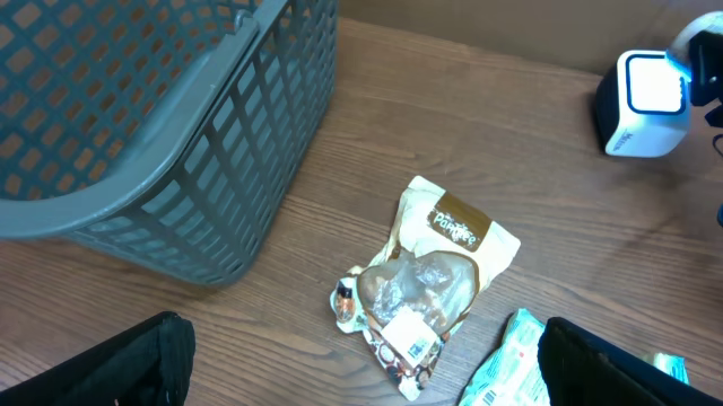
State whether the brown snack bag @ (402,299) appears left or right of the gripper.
To bring the tool in line with the brown snack bag @ (402,299), nudge it right.
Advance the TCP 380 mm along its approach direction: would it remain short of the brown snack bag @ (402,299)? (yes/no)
No
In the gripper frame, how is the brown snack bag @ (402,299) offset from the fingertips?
The hand-frame displacement from the fingertips to the brown snack bag @ (402,299) is 42 mm right, 190 mm down and 235 mm forward.
